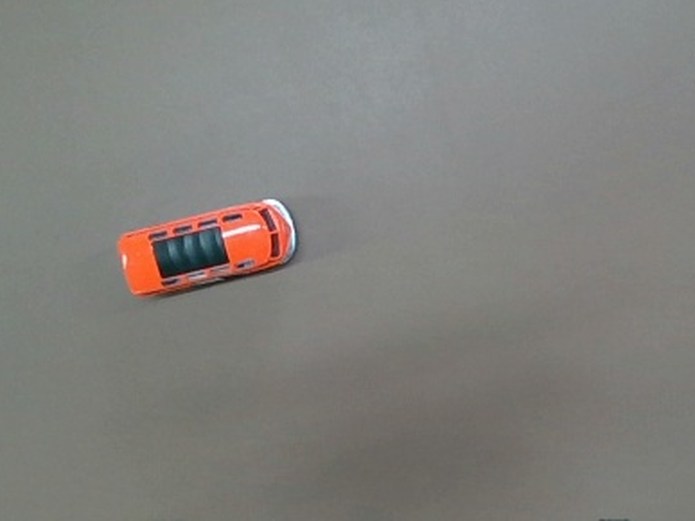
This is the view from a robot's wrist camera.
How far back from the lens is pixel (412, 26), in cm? 53.8 cm
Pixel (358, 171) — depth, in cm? 56.0 cm
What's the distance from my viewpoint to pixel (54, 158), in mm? 575 mm
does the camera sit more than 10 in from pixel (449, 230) yes
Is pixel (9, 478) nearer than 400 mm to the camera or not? no
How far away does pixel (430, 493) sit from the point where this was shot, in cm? 59.0 cm
